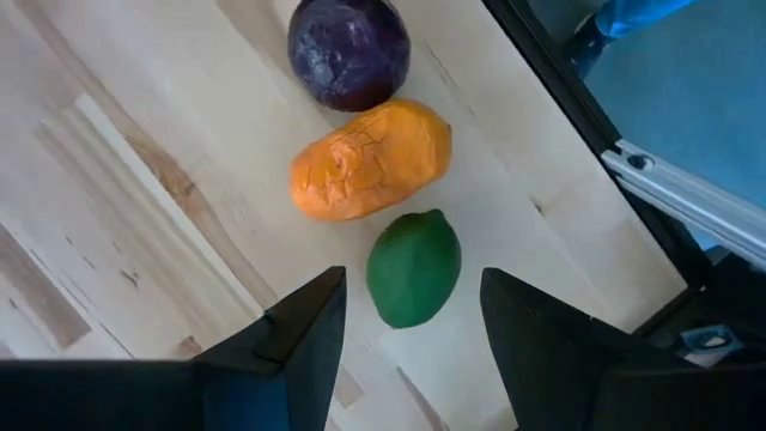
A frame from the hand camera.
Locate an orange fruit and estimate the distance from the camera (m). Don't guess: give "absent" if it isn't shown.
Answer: (368, 161), 0.18 m
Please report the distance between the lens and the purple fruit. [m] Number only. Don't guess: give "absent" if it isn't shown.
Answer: 0.18
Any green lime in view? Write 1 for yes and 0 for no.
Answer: 1
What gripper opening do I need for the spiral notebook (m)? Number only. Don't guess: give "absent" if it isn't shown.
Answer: absent
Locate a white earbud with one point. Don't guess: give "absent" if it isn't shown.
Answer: absent
